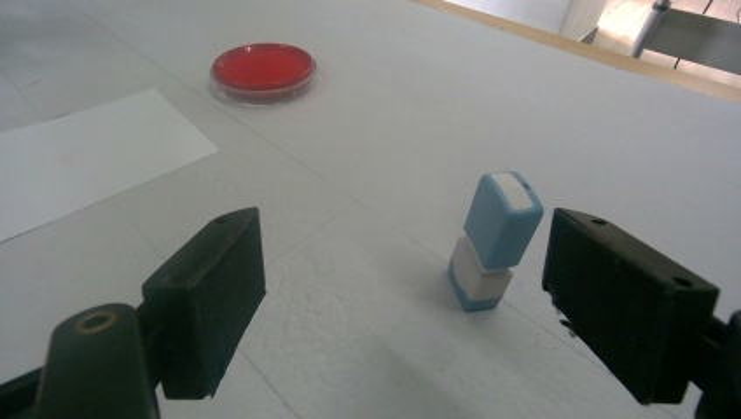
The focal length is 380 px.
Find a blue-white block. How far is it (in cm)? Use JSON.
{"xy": [505, 213], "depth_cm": 12.5}
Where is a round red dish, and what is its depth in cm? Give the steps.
Location: (261, 70)
Opposite edges: (212, 71), (313, 71)
Size in pixels = 313 - 212 = 101 px
True size ≈ 7.5 cm
Depth = focal length · true size / size in pixels = 380 · 7.5 / 101 = 28.2 cm
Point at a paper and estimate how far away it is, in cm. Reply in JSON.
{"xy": [77, 157], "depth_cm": 22.7}
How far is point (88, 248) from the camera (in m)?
0.180
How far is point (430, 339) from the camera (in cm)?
15.6
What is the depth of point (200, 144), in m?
0.241
